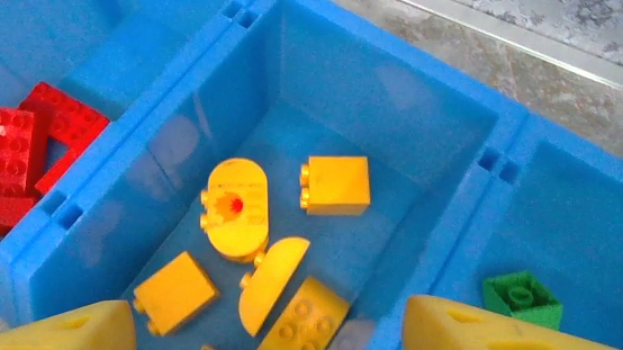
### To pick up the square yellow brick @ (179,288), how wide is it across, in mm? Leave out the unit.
40

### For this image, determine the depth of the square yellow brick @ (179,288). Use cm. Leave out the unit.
25.9

